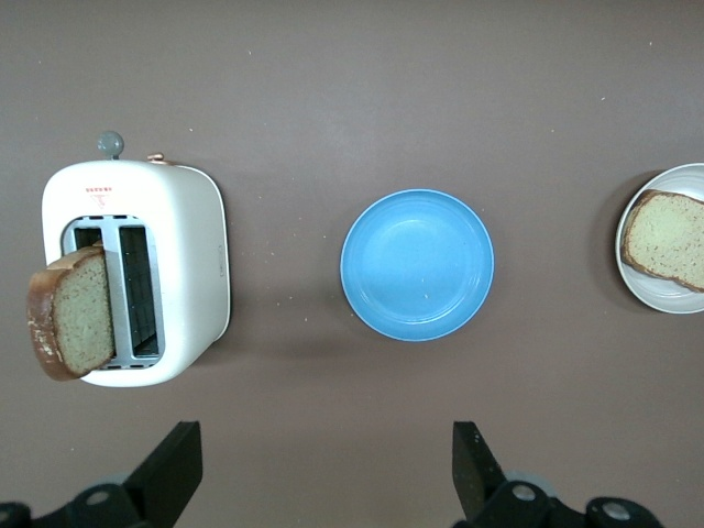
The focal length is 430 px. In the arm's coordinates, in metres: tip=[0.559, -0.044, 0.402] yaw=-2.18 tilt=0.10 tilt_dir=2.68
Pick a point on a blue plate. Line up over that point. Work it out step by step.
Blue plate: at (416, 263)
Going straight down, the gripper lands at: (342, 261)
Error right in the picture: about 0.097 m
Error up in the picture: about -0.008 m
Picture right, in the arm's axes = (cos(yaw), sin(yaw)) = (cos(-2.18), sin(-2.18)) = (-0.572, -0.820)
Picture up, in the arm's axes = (-sin(yaw), cos(yaw)) = (0.820, -0.572)
Move = error right * picture right + error up * picture up = 0.097 * (-0.572, -0.820) + (-0.008) * (0.820, -0.572) = (-0.062, -0.075) m
Goal = tip + move = (0.559, -0.044) + (-0.062, -0.075) = (0.497, -0.119) m
Length of the move = sqrt((-0.062)^2 + (-0.075)^2) = 0.097 m
Lined up before the move (within 0.02 m)? 0.097 >= 0.02, so no
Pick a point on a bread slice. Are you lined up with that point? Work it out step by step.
Bread slice: at (69, 319)
Going straight down, the gripper lands at: (342, 261)
Error right in the picture: about -0.225 m
Error up in the picture: about -0.011 m
Picture right, in the arm's axes = (cos(yaw), sin(yaw)) = (cos(-2.18), sin(-2.18)) = (-0.572, -0.820)
Picture up, in the arm's axes = (-sin(yaw), cos(yaw)) = (0.820, -0.572)
Move = error right * picture right + error up * picture up = -0.225 * (-0.572, -0.820) + (-0.011) * (0.820, -0.572) = (0.120, 0.191) m
Goal = tip + move = (0.559, -0.044) + (0.120, 0.191) = (0.679, 0.147) m
Length of the move = sqrt(0.120^2 + 0.191^2) = 0.226 m
Lined up (within 0.02 m)? 0.226 >= 0.02, so no
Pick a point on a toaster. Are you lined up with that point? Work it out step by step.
Toaster: at (155, 211)
Going straight down, the gripper lands at: (342, 261)
Error right in the picture: about -0.171 m
Error up in the picture: about 0.075 m
Picture right, in the arm's axes = (cos(yaw), sin(yaw)) = (cos(-2.18), sin(-2.18)) = (-0.572, -0.820)
Picture up, in the arm's axes = (-sin(yaw), cos(yaw)) = (0.820, -0.572)
Move = error right * picture right + error up * picture up = -0.171 * (-0.572, -0.820) + 0.075 * (0.820, -0.572) = (0.159, 0.097) m
Goal = tip + move = (0.559, -0.044) + (0.159, 0.097) = (0.718, 0.053) m
Length of the move = sqrt(0.159^2 + 0.097^2) = 0.186 m
Lined up (within 0.02 m)? 0.186 >= 0.02, so no
